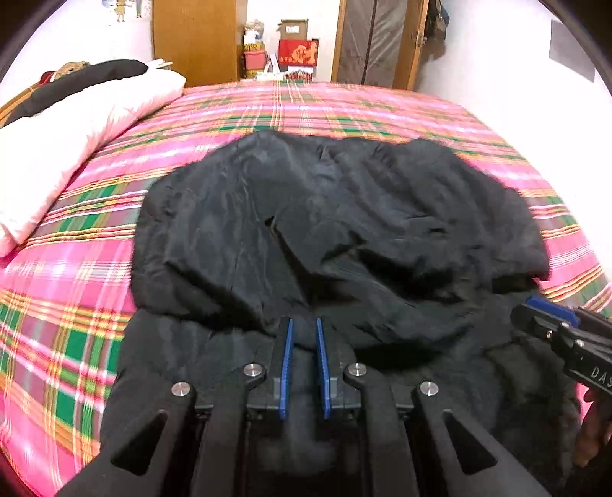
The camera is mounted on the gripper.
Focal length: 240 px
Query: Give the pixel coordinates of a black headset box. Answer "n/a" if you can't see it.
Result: n/a
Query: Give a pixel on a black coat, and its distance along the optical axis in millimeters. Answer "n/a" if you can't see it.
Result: (x=337, y=229), 131 millimeters
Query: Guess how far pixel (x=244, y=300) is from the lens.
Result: about 139 millimeters
